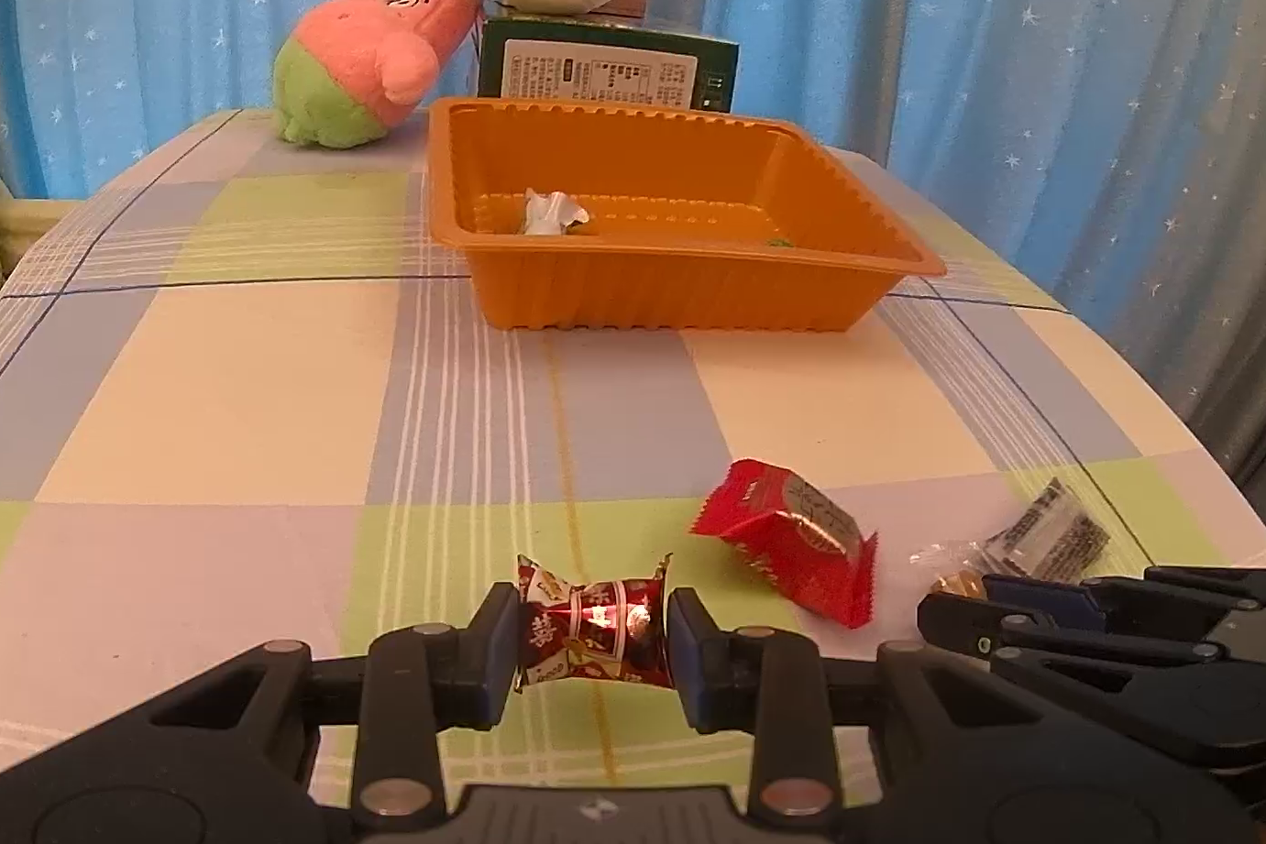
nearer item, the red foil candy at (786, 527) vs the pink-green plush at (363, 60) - the red foil candy
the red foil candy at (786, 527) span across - 1.3 inches
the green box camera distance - 17.9 inches
